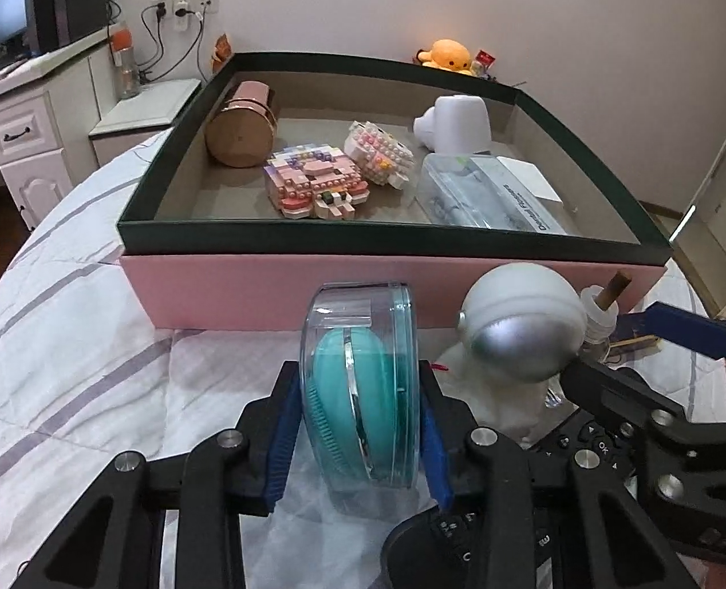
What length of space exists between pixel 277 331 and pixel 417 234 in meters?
0.072

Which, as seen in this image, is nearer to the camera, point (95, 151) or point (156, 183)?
point (156, 183)

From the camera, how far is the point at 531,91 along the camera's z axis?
50.04 inches

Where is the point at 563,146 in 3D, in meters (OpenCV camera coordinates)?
(0.170, -0.123, 0.243)

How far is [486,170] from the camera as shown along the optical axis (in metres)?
0.195

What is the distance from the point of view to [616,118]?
4.520 ft

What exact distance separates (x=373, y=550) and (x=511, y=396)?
75 millimetres

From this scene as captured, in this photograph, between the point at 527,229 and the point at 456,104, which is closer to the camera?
the point at 527,229

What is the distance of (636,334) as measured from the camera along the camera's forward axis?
16.4 cm

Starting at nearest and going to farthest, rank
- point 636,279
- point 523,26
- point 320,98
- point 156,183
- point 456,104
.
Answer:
point 156,183
point 636,279
point 456,104
point 320,98
point 523,26

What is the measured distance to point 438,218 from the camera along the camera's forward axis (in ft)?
0.649

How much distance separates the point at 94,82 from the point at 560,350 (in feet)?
4.214

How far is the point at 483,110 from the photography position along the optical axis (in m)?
0.230

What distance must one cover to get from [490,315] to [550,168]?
231 millimetres

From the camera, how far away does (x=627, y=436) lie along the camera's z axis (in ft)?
0.264

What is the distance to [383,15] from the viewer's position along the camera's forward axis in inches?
38.45

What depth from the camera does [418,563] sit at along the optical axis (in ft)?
0.292

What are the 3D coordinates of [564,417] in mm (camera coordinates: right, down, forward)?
(90, 55, 131)

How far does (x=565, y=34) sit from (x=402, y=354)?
1.722 meters

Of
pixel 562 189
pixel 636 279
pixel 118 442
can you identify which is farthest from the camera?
pixel 562 189

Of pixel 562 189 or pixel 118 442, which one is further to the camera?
pixel 562 189

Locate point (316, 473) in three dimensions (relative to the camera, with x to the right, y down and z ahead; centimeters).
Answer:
(-1.6, 6.4, 11.4)

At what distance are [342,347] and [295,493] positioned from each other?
6.1 centimetres
